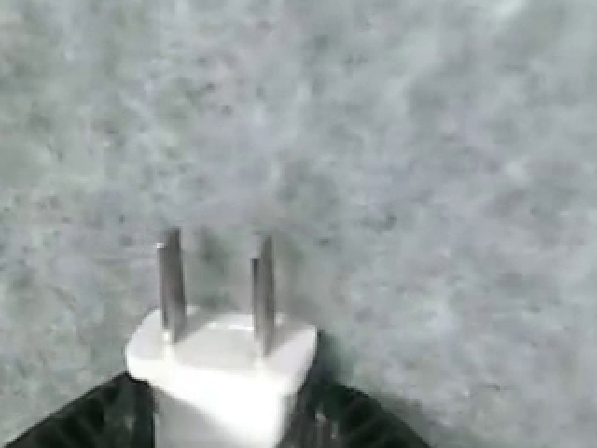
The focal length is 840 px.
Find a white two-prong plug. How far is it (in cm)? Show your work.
Location: (224, 372)
Endpoints: (126, 364), (292, 408)
Apparent size = sqrt((292 - 126)^2 + (408 - 364)^2) = 172 px
Real size ≈ 2.3 cm
Distance from the camera = focal length * real size / apparent size = 840 * 2.3 / 172 = 11.2 cm
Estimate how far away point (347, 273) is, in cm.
10.8
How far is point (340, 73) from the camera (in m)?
0.097
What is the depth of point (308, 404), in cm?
11.5
